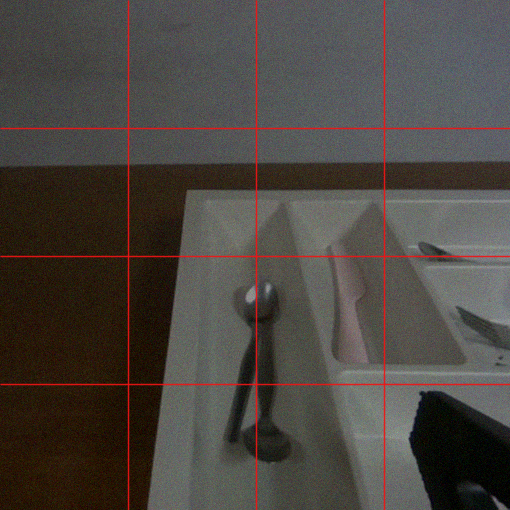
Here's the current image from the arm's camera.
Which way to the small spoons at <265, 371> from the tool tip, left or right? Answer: Right.
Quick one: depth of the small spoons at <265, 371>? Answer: 315 millimetres.
